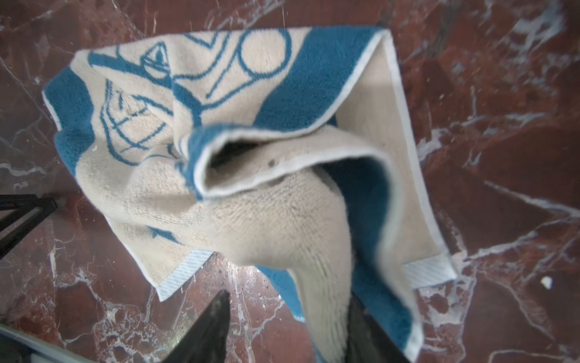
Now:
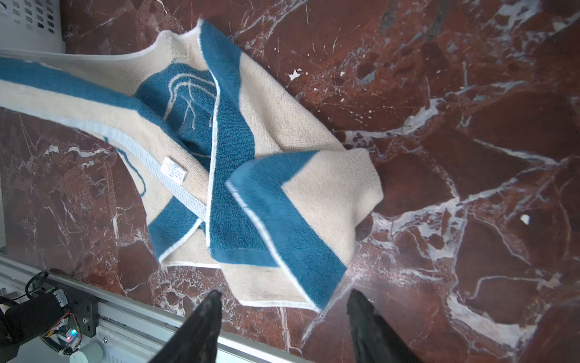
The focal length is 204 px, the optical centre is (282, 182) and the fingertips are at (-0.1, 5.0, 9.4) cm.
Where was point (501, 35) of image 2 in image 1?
[516, 56]
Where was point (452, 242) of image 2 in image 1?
[458, 306]
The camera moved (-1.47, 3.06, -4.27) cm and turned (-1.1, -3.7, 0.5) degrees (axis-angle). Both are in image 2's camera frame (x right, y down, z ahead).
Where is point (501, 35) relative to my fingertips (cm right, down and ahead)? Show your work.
Match in image 1: (516, 56)
Lens distortion: small
Without the rotation = (516, 56) rotated by (1.1, 3.7, -0.5) degrees = (551, 37)
Parallax in x = 551 - 501 = 50 px
Pixels from centre = 551 - 282 = 269 px
Depth = (focal length * move right - pixels from centre * move ahead) / parallax = (204 * (-1.47) - 269 * (-4.27)) / 50 = (-299.88 - (-1148.63)) / 50 = 848.75 / 50 = 17.0 cm
Right of the camera: about 18.2 cm
Down from the camera: about -11.5 cm
From the fingertips = (right, down, depth) - fingertips = (18.2, -11.5, 17.0) - (-0.1, 5.0, 9.4) = (18.3, -16.5, 7.6) cm
Would closing now pinch that exact spot? no
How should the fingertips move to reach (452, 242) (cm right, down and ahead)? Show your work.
Match in image 1: (458, 306)
Lens distortion: small
Without the rotation = (458, 306) rotated by (1.1, 3.7, -0.5) degrees = (481, 306)
Parallax in y = 306 - 242 = 64 px
Pixels from centre = 306 - 182 = 124 px
Depth = (focal length * move down - pixels from centre * move ahead) / parallax = (204 * 3.06 - 124 * (-4.27)) / 64 = (624.24 - (-529.48)) / 64 = 1153.72 / 64 = 18.0 cm
Right of the camera: about 15.0 cm
Down from the camera: about 4.9 cm
From the fingertips = (right, down, depth) - fingertips = (15.0, 4.9, 18.0) - (-0.1, 5.0, 9.4) = (15.1, -0.1, 8.6) cm
Would closing now pinch that exact spot? no
